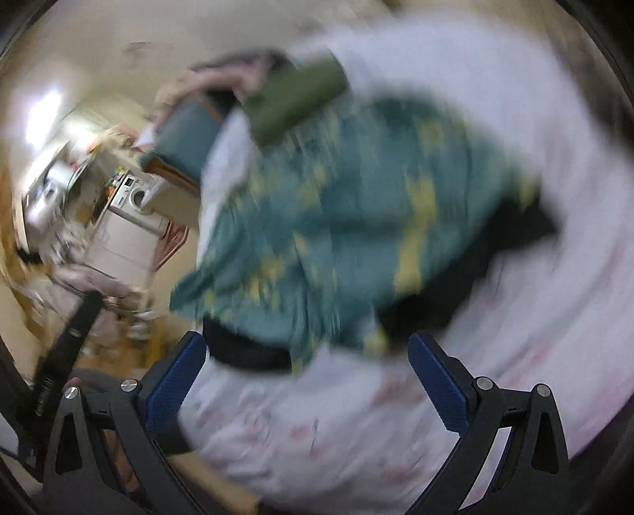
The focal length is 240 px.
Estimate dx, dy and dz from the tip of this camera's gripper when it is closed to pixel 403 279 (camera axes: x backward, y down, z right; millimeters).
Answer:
(-59, -23, 78)

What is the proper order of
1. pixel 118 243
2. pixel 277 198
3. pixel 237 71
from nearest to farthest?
pixel 277 198 → pixel 237 71 → pixel 118 243

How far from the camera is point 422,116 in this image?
9.65 inches

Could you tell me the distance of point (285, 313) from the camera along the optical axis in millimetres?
254

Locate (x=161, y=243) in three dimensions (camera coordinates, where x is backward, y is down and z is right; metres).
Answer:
(-2.419, -0.227, -1.651)

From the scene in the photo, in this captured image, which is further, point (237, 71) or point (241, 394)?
point (237, 71)

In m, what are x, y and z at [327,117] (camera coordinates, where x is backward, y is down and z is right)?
(-0.366, -0.251, 0.036)

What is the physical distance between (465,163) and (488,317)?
146mm

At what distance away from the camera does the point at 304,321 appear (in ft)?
0.775

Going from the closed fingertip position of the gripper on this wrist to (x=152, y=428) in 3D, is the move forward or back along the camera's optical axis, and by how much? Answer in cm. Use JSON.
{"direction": "back", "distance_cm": 7.6}

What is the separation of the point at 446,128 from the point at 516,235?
15.1cm

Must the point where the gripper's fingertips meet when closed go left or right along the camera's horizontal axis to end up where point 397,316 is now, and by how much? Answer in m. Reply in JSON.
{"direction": "right", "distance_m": 0.071}

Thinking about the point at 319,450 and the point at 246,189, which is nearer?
the point at 319,450

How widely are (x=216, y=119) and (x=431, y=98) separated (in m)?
0.820

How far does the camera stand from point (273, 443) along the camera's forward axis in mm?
197

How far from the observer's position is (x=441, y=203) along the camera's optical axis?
6.96 inches

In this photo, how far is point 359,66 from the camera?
40.8 centimetres

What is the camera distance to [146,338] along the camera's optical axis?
114.8cm

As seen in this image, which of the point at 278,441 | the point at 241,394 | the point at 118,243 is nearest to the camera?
the point at 278,441

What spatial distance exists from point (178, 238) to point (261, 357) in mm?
2257

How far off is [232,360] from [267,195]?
9.67 inches

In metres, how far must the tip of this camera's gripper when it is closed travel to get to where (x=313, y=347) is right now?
0.109

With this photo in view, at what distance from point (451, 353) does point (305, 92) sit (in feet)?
1.637

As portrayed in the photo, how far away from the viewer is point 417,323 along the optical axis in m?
0.173

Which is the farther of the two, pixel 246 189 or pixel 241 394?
pixel 246 189

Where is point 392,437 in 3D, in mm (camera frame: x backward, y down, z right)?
(-141, 131, 64)

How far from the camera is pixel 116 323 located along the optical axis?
3.397 ft
